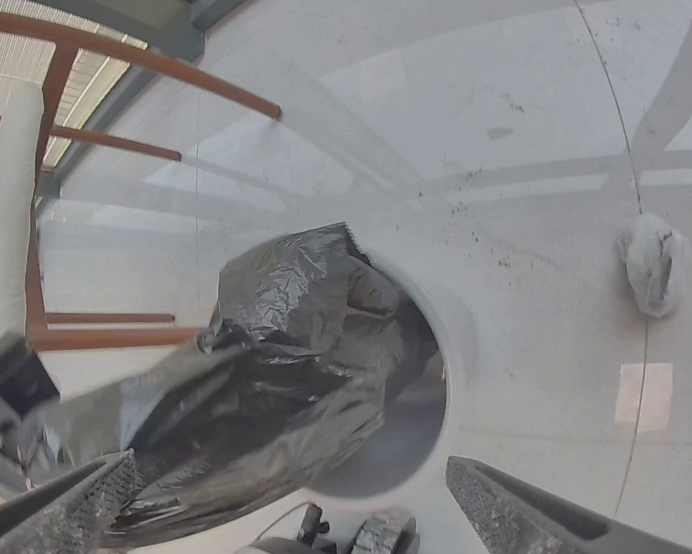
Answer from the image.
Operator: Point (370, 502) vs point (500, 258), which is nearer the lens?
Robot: point (370, 502)
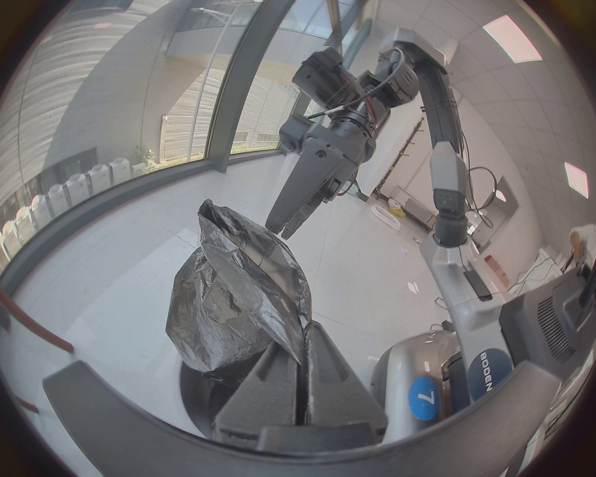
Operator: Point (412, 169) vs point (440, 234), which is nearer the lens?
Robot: point (440, 234)
